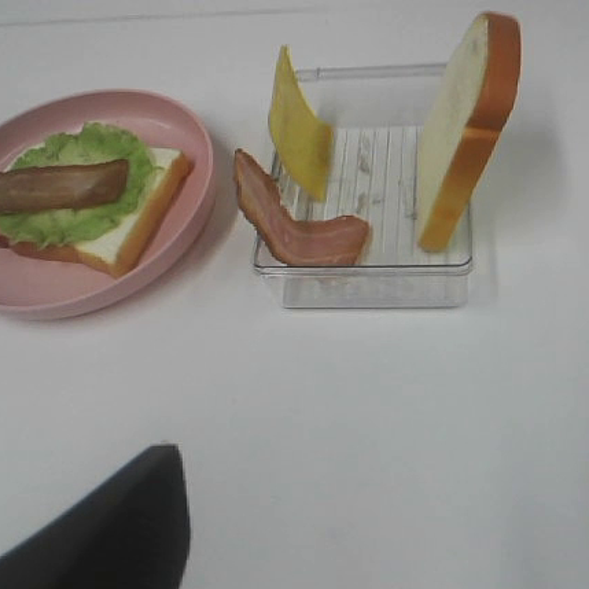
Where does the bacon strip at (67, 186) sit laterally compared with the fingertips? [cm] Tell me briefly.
21.2 cm to the left or so.

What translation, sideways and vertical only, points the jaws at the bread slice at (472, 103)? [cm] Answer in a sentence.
Move 5.6 cm to the right and 4.0 cm up to align with the bread slice at (472, 103).

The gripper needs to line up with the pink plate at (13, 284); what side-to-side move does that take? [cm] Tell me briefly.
Best guess: 24.2 cm to the left.

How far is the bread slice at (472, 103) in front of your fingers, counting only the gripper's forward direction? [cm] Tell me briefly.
The bread slice at (472, 103): 28.7 cm.

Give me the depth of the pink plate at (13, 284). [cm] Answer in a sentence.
The pink plate at (13, 284) sits about 47.1 cm away.

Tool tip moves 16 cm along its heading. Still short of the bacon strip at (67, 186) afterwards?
Yes

